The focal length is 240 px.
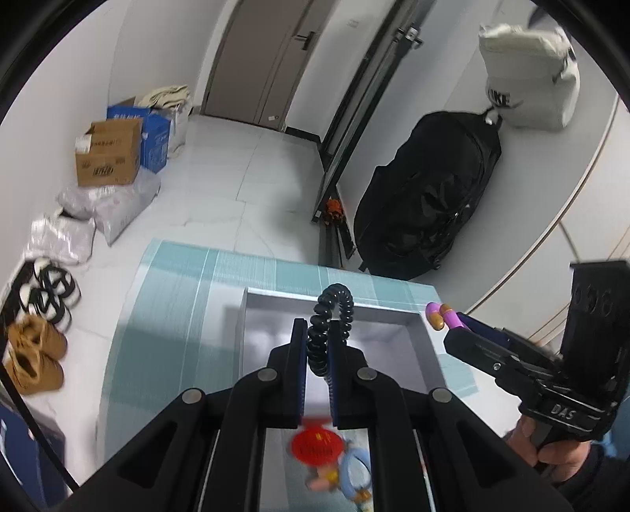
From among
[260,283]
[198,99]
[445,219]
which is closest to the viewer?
[260,283]

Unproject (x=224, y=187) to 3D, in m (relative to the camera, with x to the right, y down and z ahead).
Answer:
(-0.456, -0.412, 1.118)

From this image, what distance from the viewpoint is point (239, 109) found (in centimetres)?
186.6

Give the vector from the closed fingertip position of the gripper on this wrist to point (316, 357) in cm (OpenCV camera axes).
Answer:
(0.1, 0.9, -1.6)

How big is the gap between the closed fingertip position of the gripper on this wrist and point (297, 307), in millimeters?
76

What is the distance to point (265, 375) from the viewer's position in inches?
3.06

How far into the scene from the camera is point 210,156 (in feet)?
4.24

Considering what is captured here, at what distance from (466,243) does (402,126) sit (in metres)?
0.62

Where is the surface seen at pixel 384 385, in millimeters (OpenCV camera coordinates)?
(23, 38, 70)

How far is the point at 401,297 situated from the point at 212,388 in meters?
0.28

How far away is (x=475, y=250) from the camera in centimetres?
45.2

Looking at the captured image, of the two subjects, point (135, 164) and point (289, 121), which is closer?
point (135, 164)

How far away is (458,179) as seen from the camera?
37.9 centimetres

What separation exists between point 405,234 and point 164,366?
1.617ft

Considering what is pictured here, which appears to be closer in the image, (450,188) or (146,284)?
(146,284)

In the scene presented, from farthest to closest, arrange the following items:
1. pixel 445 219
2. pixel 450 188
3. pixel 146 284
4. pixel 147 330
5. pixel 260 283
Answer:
pixel 445 219 > pixel 450 188 > pixel 260 283 > pixel 146 284 > pixel 147 330

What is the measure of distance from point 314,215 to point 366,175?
12.38 inches

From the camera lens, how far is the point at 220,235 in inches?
35.07

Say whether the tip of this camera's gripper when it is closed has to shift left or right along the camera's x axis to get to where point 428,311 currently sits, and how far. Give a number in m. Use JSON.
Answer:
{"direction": "right", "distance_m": 0.079}

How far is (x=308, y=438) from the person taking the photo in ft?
0.54

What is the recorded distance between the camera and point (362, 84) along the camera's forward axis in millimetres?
1442

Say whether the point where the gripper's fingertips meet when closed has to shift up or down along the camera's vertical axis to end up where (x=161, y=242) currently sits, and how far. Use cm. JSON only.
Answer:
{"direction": "up", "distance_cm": 6.7}

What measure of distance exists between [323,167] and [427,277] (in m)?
1.46

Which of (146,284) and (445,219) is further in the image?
(445,219)

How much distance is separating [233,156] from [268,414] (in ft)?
5.33

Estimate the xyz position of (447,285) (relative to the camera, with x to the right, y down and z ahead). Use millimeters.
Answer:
(319, 39, 520)

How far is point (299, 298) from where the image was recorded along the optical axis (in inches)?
7.78
